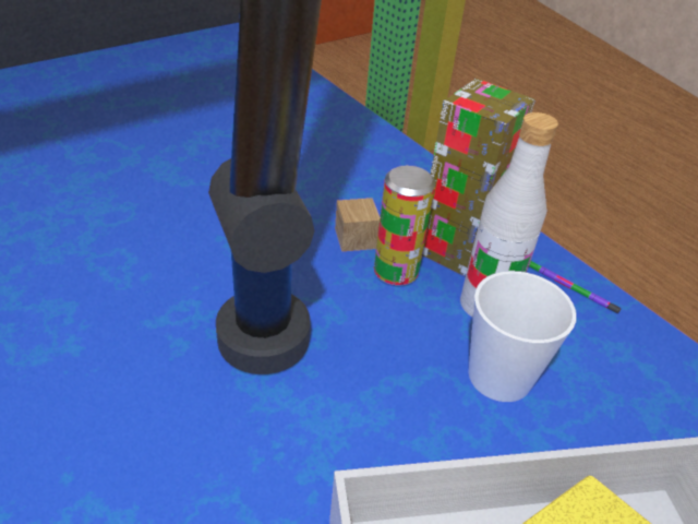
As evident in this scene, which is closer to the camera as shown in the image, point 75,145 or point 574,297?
point 574,297

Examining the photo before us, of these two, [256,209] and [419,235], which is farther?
[419,235]

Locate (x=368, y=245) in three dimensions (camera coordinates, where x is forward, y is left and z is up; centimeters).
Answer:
(78.4, -2.3, 2.1)

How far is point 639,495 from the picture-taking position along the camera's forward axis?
0.562 meters

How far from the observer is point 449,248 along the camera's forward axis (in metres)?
0.753

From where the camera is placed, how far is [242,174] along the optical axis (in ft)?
1.662

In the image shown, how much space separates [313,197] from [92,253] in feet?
0.947

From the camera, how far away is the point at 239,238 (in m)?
0.516

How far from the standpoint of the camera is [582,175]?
8.408 feet

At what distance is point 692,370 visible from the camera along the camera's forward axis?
678 millimetres

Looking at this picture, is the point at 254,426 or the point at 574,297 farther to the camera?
the point at 574,297

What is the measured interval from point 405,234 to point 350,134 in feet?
1.148

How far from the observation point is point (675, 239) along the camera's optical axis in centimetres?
228.7

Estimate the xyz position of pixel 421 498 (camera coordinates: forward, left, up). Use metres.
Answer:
(0.513, -0.058, -0.188)

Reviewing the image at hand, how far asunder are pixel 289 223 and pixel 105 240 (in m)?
0.344

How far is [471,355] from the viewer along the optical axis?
62.7cm

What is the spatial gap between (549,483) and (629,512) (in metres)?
0.075
